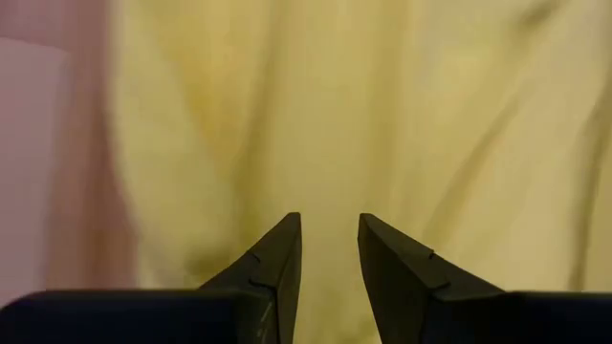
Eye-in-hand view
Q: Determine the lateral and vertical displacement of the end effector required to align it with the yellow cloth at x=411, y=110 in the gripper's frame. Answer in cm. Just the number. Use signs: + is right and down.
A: [4, -3]
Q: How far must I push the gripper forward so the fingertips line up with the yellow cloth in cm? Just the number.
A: 7
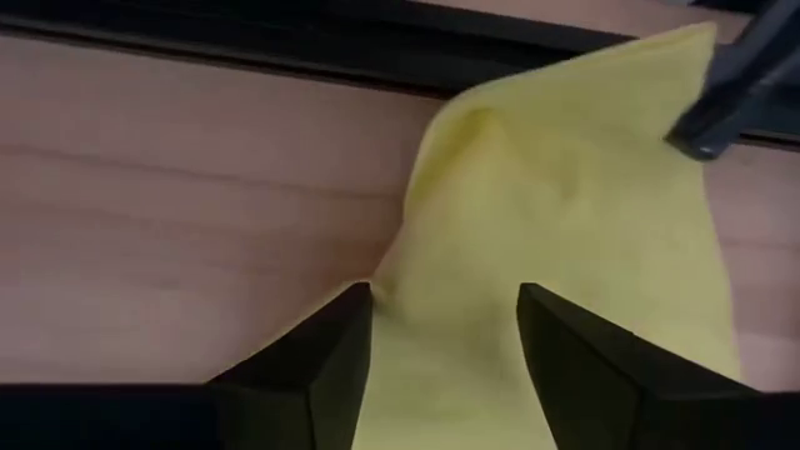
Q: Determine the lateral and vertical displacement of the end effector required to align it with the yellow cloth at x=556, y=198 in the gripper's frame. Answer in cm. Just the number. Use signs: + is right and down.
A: [4, -2]
